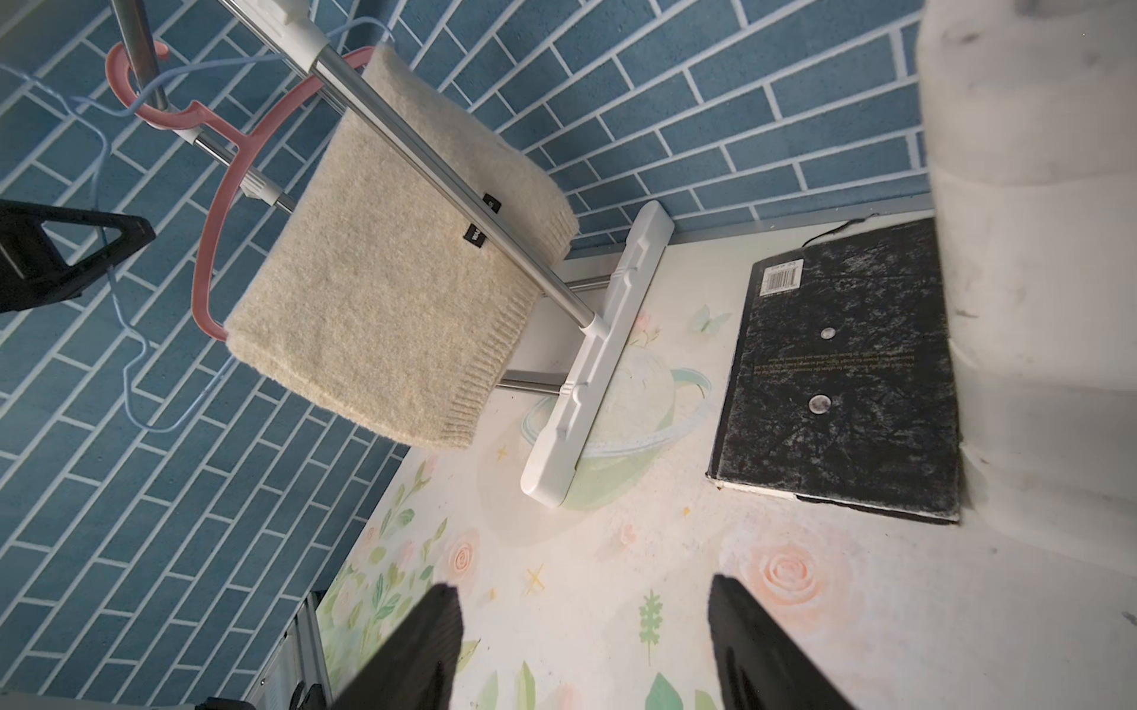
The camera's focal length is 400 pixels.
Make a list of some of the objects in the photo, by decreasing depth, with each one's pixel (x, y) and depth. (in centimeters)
1. metal garment rack: [606, 310], 48.5 cm
2. black book: [841, 389], 29.3 cm

